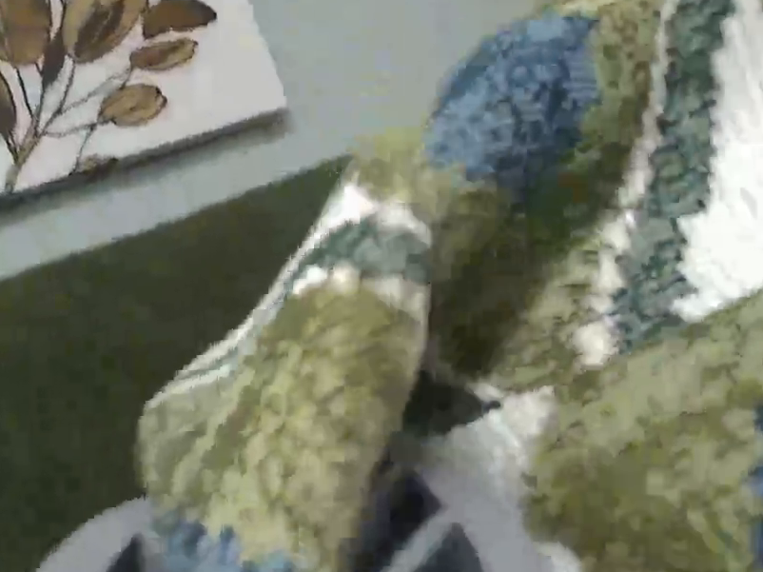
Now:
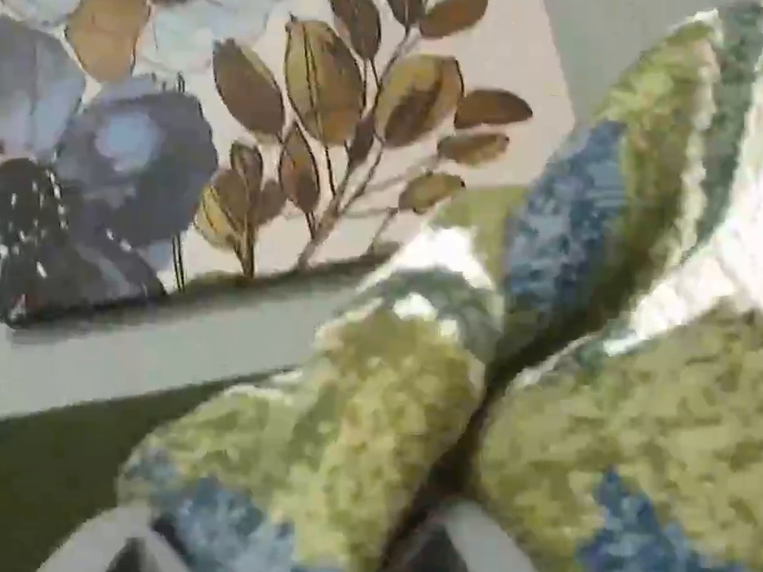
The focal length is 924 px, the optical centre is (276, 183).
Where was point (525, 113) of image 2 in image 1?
[210, 17]
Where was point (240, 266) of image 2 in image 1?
out of view
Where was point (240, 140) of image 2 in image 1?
out of view
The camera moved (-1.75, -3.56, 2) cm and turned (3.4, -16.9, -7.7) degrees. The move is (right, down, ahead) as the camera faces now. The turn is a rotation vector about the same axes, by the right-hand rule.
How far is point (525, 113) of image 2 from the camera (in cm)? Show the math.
Same point in image 1: (210, 17)
Lens distortion: small
With the camera's turn undone = (210, 17) rotated by (-3.4, 16.9, 7.7) degrees = (505, 81)
Parallax in y = 81 - 113 = -32 px
Pixels from centre = 81 - 183 = -102 px
Depth = (focal length × move down - pixels from centre × move ahead) / parallax = (924 × (-3.56) - (-102) × 2) / (-32) = (-3289.44 - (-204)) / (-32) = -3085.44 / (-32) = 96.4 cm
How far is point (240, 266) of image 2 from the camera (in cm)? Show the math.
Same point in image 1: out of view, so can't triangulate
Depth by eye ≈ 91.3 cm
